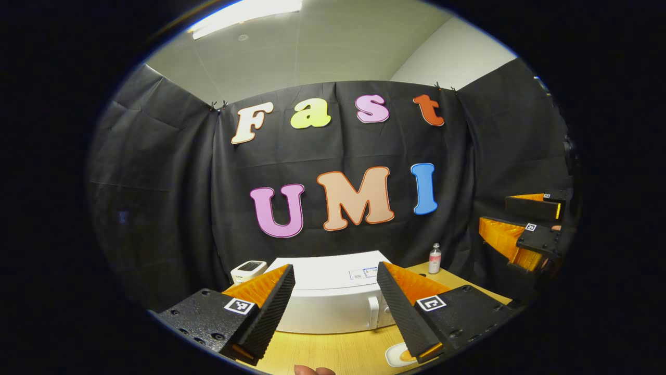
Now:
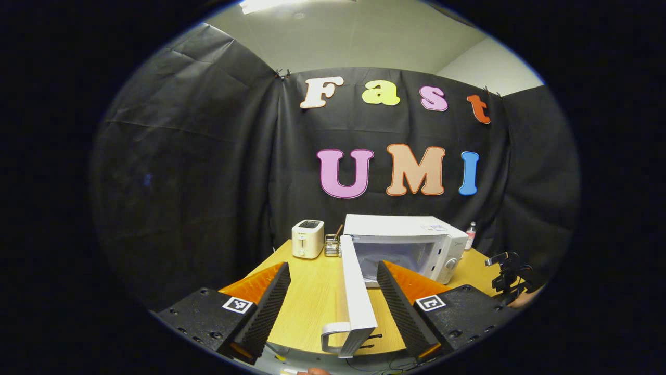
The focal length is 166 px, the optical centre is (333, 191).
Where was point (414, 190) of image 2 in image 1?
[356, 221]
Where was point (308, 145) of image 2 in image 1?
[242, 184]
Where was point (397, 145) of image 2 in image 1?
[328, 174]
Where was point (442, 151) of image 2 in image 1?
[385, 170]
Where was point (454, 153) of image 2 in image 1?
[402, 169]
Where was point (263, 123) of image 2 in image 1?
[198, 165]
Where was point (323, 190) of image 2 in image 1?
[262, 231]
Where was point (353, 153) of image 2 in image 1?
[283, 189]
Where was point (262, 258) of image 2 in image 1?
hidden
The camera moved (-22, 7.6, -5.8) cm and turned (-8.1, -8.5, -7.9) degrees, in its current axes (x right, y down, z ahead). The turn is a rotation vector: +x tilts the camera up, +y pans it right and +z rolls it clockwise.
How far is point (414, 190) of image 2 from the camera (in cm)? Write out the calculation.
Match in image 1: (356, 221)
Lens distortion: too large to triangulate
Depth ≈ 80.2 cm
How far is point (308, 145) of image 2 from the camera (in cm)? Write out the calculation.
Match in image 1: (242, 184)
Lens distortion: too large to triangulate
Depth ≈ 90.2 cm
